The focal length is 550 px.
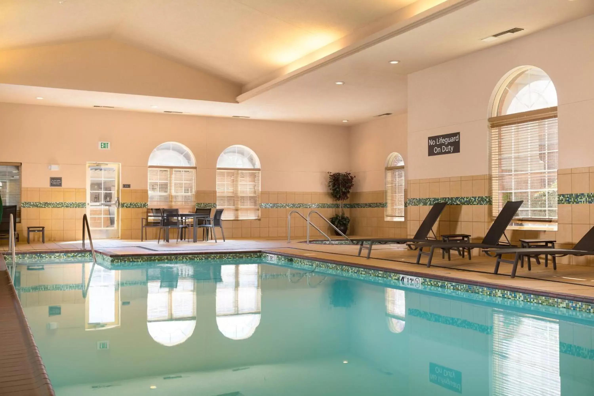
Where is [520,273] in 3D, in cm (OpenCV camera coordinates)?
(253, 85, 625)

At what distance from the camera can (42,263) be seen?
907cm

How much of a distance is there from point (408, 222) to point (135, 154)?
684 centimetres

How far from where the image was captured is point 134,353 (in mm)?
3510

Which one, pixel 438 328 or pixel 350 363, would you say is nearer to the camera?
pixel 350 363

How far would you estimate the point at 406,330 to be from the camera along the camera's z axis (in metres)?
4.31

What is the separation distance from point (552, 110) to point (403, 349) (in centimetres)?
495

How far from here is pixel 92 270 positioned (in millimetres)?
8180

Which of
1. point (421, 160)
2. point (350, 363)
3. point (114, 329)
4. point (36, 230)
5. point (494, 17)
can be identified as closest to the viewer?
point (350, 363)

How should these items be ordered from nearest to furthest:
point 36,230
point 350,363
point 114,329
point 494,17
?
1. point 350,363
2. point 114,329
3. point 494,17
4. point 36,230

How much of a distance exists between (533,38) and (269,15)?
3.83 meters

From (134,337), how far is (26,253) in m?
6.62

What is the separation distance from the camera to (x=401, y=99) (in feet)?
37.5

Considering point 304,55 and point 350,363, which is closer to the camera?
point 350,363

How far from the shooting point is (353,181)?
592 inches

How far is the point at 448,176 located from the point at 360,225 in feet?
20.3

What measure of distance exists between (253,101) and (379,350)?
860 cm

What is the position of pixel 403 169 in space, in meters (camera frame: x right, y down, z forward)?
(2.59, -0.70, 13.37)

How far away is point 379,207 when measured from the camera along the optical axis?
14.0 metres

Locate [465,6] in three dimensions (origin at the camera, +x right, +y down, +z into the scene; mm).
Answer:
(1884, -2138, 6164)

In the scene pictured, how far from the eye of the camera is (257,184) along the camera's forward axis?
14.3 meters

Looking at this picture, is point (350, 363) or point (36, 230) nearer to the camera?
point (350, 363)

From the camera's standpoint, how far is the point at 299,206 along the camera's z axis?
48.0ft
